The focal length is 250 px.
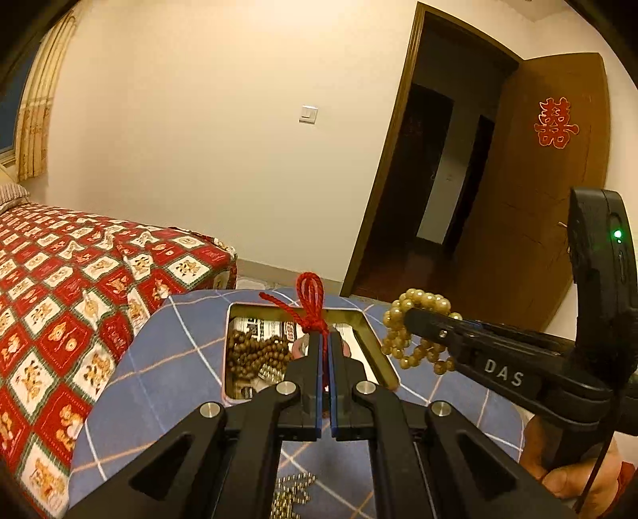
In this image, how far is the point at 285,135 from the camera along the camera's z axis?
3.873ft

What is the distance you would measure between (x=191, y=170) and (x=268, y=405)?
1.568 meters

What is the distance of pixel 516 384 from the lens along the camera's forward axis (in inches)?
2.46

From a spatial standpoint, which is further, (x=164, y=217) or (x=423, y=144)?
(x=423, y=144)

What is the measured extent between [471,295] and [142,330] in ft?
5.433

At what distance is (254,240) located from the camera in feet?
4.844

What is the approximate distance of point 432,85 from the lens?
2128 millimetres

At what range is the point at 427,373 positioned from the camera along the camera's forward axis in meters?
0.334

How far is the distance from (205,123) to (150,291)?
126.5 cm

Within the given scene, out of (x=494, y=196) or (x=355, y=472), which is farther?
(x=494, y=196)

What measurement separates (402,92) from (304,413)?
1493 mm

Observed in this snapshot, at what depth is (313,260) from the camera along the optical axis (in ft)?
5.050

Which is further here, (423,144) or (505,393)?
(423,144)

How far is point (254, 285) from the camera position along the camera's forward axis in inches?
60.63

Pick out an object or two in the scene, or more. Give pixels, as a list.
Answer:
- open wooden door [550, 180]
- red patterned cover [60, 280]
- red knotted cord [310, 304]
- open tin box [377, 351]
- small-bead chain [291, 491]
- golden bracelet [403, 339]

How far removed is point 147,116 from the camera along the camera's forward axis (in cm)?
105.4

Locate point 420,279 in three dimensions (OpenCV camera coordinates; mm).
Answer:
(966, 41, 2251)

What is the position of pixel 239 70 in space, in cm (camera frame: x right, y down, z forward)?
(-47.3, -117.3, 98.5)
